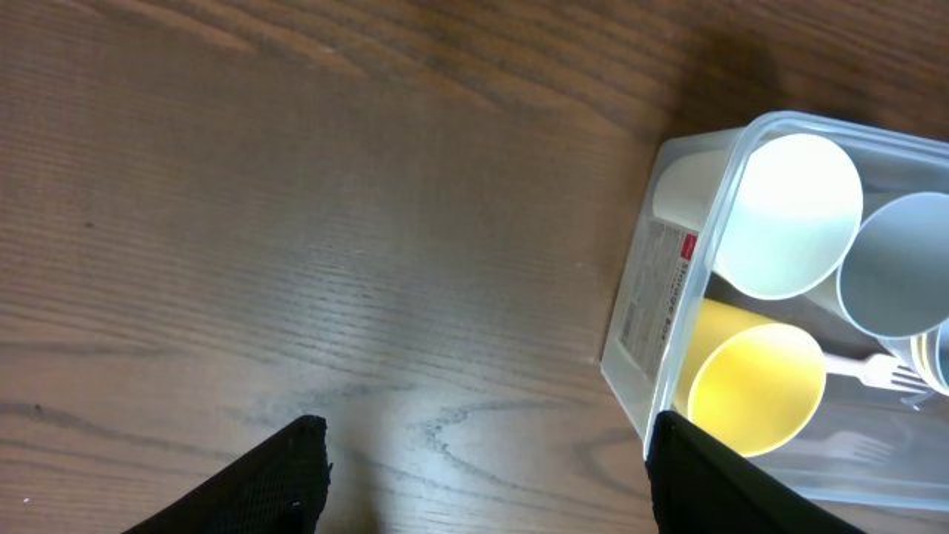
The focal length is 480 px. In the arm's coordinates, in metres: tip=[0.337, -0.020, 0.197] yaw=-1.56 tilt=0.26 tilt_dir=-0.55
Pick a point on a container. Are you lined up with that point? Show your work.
Container: at (865, 457)
Spot straight below the gripper: (427, 244)
Gap right in the image ~ 0.349 m
Gap up in the image ~ -0.178 m
Image right, in the arm's axes = (cos(yaw), sin(yaw)) = (cos(-1.56), sin(-1.56)) = (0.011, -1.000)
Image up, in the arm's axes = (-sin(yaw), cos(yaw)) = (1.000, 0.011)
Move = gap right * image right + gap up * image up = 0.349 * (0.011, -1.000) + (-0.178) * (1.000, 0.011) = (-0.174, -0.351) m
Goal = tip + move = (0.337, -0.020) + (-0.174, -0.351) = (0.163, -0.371) m
Length of the move = sqrt((-0.174)**2 + (-0.351)**2) = 0.392 m
Lined up (within 0.02 m)? 0.392 >= 0.02, so no
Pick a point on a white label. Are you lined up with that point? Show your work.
White label: at (668, 251)
Spot straight below the gripper: (427, 244)
Gap right in the image ~ 0.124 m
Gap up in the image ~ 0.007 m
Image right, in the arm's axes = (cos(yaw), sin(yaw)) = (cos(-1.56), sin(-1.56)) = (0.011, -1.000)
Image up, in the arm's axes = (-sin(yaw), cos(yaw)) = (1.000, 0.011)
Move = gap right * image right + gap up * image up = 0.124 * (0.011, -1.000) + 0.007 * (1.000, 0.011) = (0.008, -0.124) m
Goal = tip + move = (0.337, -0.020) + (0.008, -0.124) = (0.345, -0.144) m
Length of the move = sqrt(0.008**2 + (-0.124)**2) = 0.124 m
Lined up (within 0.02 m)? 0.124 >= 0.02, so no
